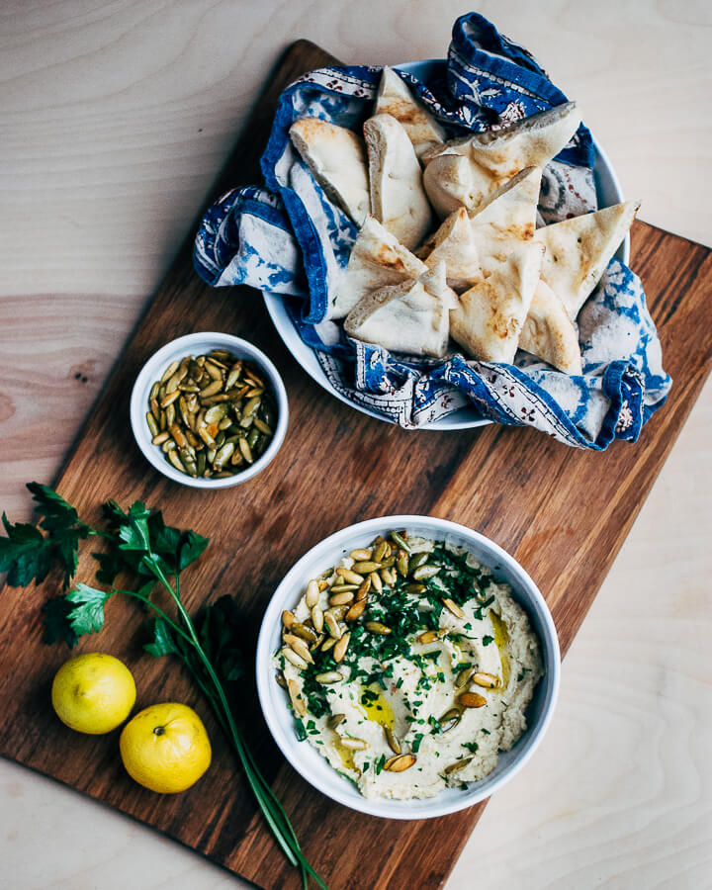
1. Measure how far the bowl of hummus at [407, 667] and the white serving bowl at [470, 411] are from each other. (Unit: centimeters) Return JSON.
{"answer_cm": 14.3}
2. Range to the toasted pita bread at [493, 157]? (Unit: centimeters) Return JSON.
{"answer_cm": 56.2}
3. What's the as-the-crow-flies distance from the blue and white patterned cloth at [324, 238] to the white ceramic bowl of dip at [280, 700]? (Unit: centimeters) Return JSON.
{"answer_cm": 25.2}
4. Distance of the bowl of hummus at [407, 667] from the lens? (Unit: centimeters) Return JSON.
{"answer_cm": 57.3}
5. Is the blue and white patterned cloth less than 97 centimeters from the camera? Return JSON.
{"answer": true}
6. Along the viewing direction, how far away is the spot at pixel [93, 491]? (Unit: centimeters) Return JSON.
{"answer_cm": 62.0}
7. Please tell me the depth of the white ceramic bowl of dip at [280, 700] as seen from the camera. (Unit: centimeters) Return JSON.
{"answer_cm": 58.4}
